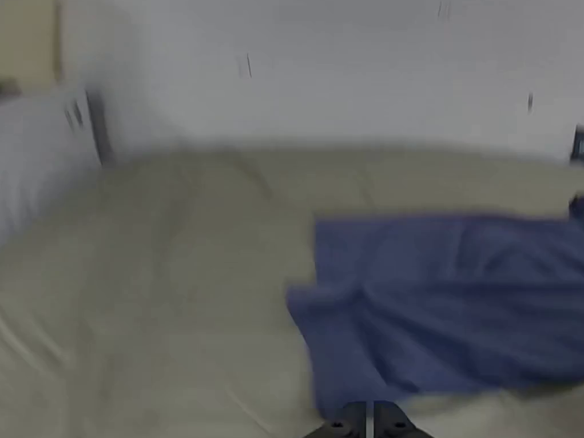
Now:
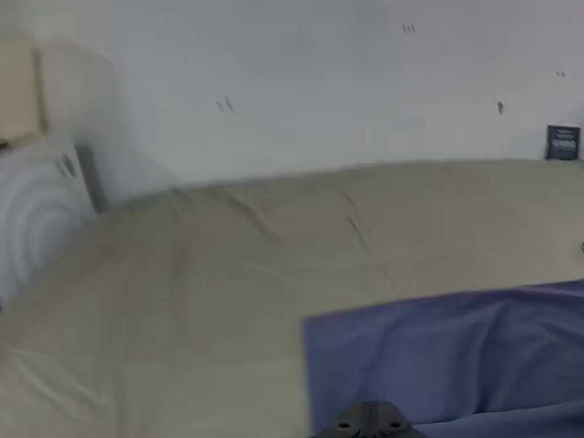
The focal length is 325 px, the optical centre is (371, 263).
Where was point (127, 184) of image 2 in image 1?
[135, 139]
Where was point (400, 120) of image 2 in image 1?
[425, 102]
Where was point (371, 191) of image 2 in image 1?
[389, 167]
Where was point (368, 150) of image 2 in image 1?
[388, 129]
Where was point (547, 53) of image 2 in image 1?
[583, 54]
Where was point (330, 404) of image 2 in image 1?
[324, 391]
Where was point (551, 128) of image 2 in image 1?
[579, 132]
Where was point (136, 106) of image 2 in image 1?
[155, 60]
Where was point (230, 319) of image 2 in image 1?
[221, 282]
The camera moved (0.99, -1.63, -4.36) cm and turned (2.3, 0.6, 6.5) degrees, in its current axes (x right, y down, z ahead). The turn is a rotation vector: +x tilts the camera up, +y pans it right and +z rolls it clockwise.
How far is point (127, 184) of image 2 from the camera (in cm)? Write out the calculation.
In image 1: (135, 139)
Lens distortion: too large to triangulate
Depth ≈ 105.6 cm
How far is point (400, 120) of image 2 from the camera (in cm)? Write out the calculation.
In image 1: (425, 102)
Lens distortion: too large to triangulate
Depth ≈ 105.0 cm
